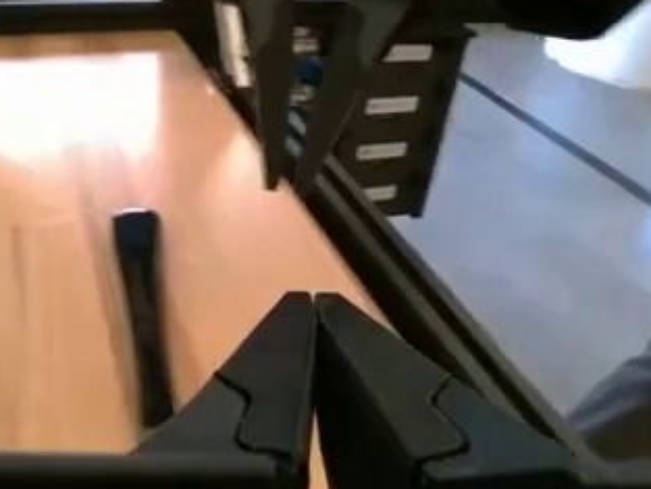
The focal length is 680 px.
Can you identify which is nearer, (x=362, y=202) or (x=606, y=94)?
(x=362, y=202)

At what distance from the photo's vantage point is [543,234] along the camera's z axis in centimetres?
196.5

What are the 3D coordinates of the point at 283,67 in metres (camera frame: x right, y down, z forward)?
(-0.013, -0.053, 0.199)

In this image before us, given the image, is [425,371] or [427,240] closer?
[425,371]

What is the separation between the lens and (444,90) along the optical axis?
0.576 m

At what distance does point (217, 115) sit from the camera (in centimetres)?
36.3

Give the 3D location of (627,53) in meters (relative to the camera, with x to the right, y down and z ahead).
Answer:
(1.267, -0.815, 2.961)

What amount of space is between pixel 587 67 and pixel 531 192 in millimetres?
1257

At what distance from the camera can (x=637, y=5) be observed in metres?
0.221

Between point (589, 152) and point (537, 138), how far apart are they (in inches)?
7.00

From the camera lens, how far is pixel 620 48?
9.742ft

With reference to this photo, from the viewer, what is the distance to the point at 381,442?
0.070 metres

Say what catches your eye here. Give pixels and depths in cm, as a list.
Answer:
- slim black utensil [136,306]: 22.8 cm

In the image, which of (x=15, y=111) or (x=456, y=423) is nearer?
(x=456, y=423)

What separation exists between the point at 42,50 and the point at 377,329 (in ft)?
1.260

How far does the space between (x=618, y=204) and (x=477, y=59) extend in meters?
1.227

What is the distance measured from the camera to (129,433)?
0.188 metres

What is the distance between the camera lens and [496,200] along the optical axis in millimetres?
2081
